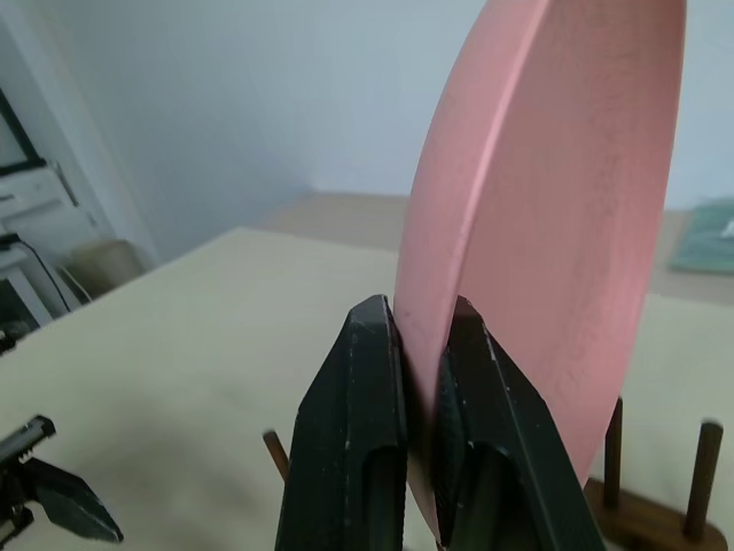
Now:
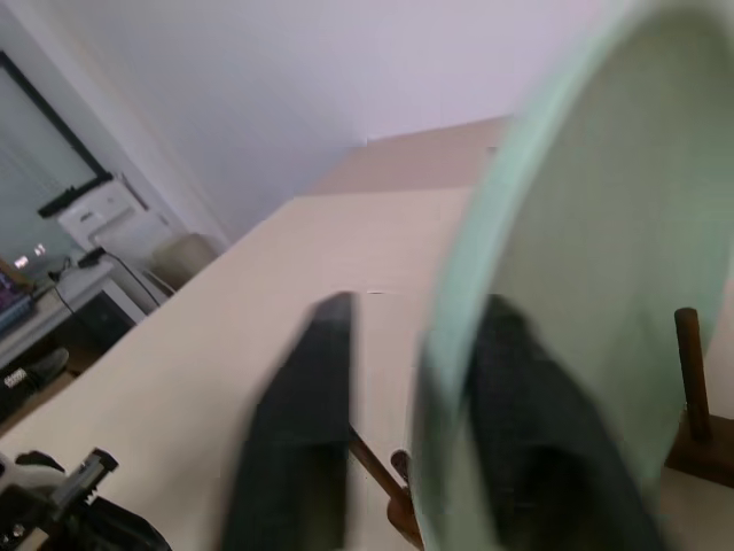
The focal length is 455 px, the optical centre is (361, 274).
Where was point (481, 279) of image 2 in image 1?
moved
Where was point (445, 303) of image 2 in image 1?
moved
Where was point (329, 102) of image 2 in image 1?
[290, 147]
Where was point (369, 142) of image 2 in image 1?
[320, 192]
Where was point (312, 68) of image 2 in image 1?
[281, 114]
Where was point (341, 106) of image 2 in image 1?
[300, 153]
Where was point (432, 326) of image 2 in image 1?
moved
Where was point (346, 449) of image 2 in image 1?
on the gripper
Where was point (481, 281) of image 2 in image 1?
moved
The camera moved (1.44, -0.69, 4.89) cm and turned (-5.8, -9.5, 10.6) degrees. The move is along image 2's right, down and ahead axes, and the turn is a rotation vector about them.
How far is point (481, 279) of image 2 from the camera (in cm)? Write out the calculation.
Match in image 1: it moved, so can't triangulate
Estimated depth ≈ 7.4 cm
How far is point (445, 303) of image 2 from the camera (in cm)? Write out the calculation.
Match in image 1: it moved, so can't triangulate
Estimated depth ≈ 7.6 cm
